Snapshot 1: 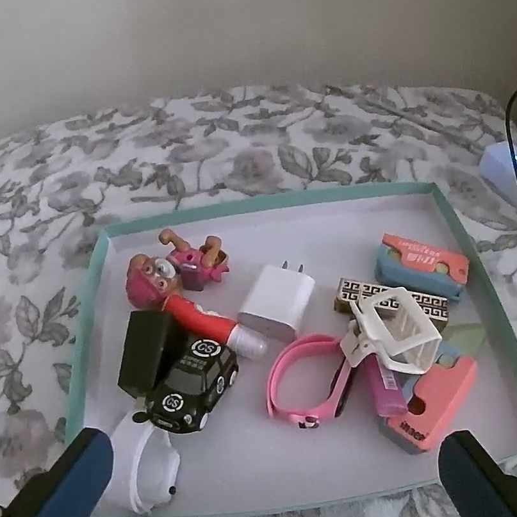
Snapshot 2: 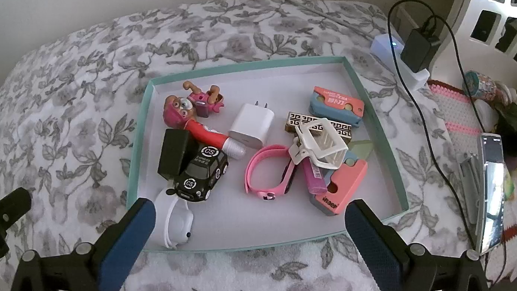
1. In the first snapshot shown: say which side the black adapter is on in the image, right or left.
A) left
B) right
A) left
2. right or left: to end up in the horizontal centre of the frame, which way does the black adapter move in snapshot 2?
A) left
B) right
A) left
